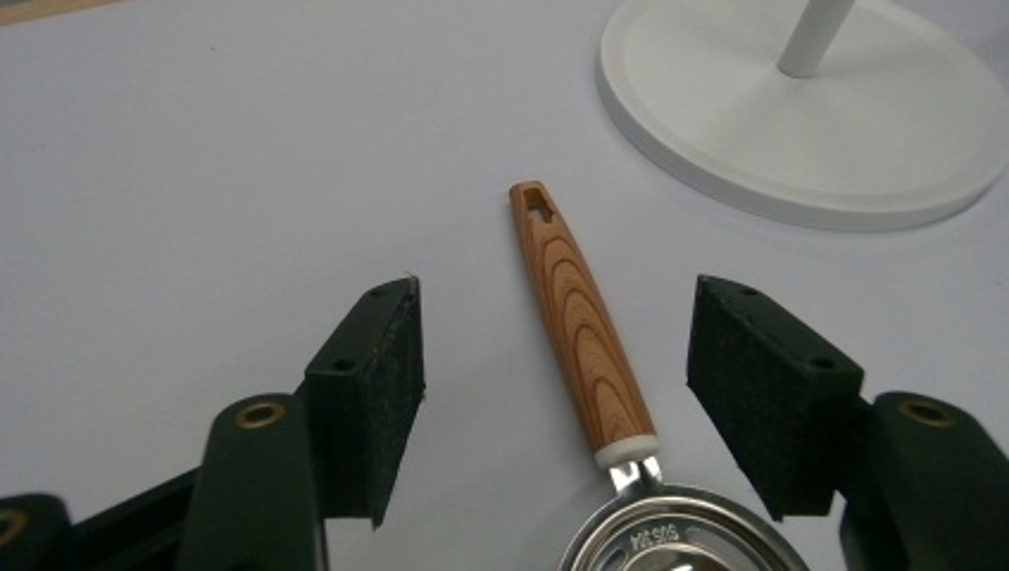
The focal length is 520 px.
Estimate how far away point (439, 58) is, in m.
0.292
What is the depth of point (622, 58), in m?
0.282
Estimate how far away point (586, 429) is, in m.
0.161
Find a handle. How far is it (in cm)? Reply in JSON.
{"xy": [591, 355], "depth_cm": 16.8}
